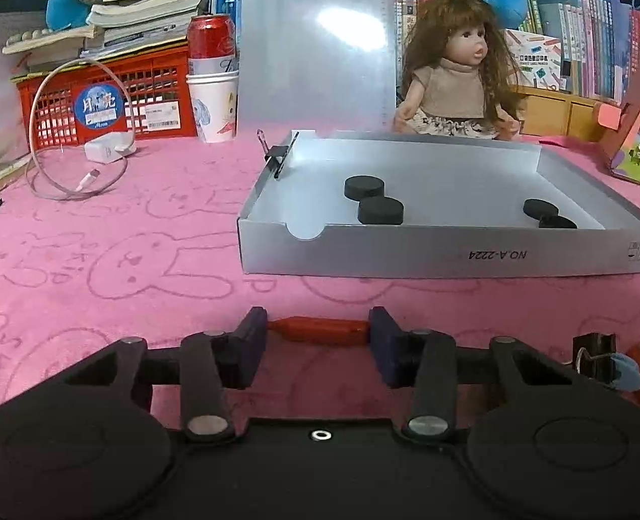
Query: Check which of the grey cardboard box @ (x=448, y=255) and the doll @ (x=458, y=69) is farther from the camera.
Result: The doll is the farther one.
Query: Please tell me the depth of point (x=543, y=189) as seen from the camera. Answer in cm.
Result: Looks like 34.1 cm.
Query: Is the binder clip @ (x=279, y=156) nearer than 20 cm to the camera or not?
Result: No
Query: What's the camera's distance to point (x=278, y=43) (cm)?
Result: 47.0 cm or so.
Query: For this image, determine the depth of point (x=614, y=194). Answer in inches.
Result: Somewhere near 9.9 in.
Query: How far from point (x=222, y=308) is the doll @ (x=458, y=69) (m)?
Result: Somewhere around 0.453 m.
